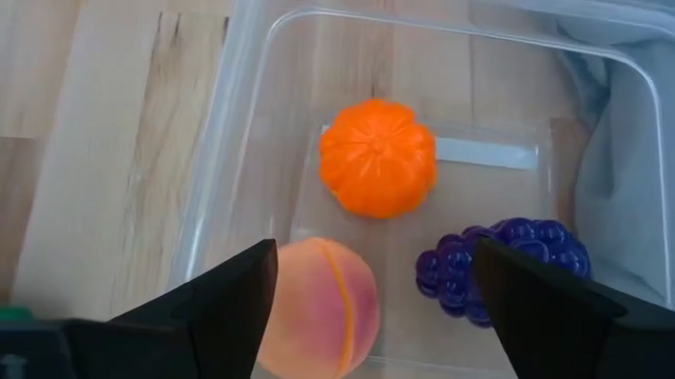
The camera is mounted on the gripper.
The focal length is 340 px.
Horizontally in the image, the tupperware is, relative to the orange toy fruit located at column 375, row 146, to the right.
the on-screen vertical direction for getting the orange toy fruit located at column 375, row 146 to the tupperware is up
